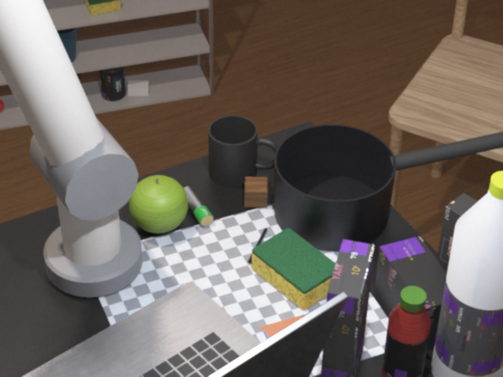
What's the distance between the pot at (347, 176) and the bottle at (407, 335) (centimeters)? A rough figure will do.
41
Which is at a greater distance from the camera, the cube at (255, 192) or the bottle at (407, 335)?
cube
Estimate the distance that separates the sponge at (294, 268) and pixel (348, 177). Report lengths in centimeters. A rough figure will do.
25
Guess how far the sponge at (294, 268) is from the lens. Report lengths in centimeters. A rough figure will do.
151
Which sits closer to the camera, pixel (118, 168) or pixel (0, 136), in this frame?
pixel (118, 168)
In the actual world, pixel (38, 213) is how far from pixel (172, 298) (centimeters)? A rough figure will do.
27
